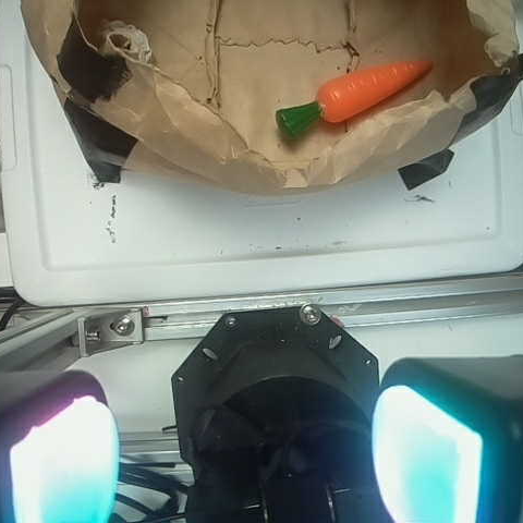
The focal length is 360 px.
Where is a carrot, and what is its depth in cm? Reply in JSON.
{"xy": [355, 92], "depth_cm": 25.8}
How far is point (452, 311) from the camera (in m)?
0.277
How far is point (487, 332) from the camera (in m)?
0.277
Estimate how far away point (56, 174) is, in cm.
28.4
